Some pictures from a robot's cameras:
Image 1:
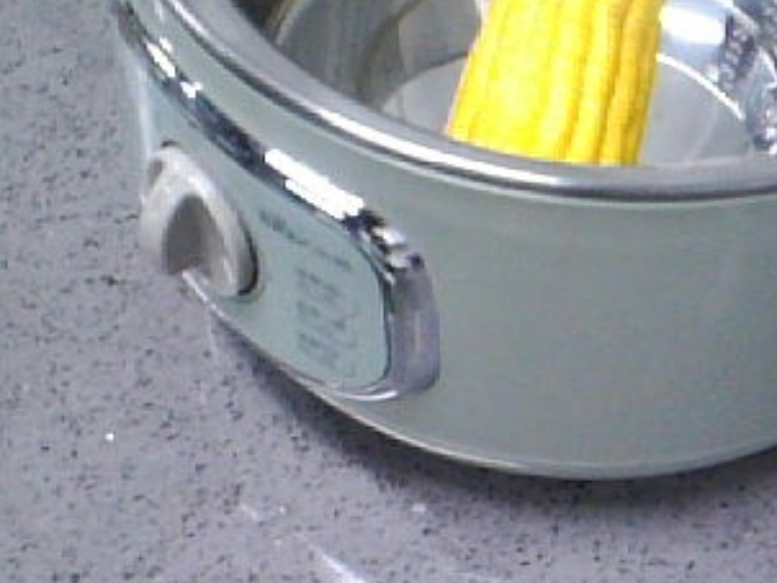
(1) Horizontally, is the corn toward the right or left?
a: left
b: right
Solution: b
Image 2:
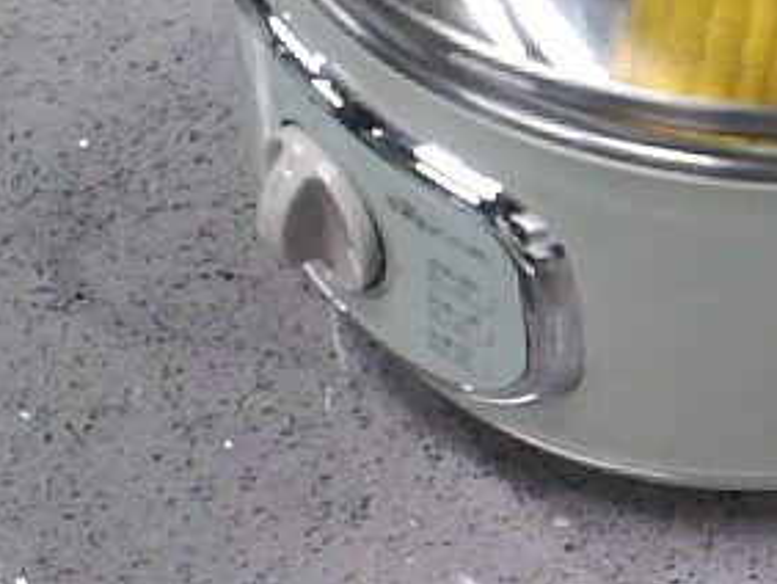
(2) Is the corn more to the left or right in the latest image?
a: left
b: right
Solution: b
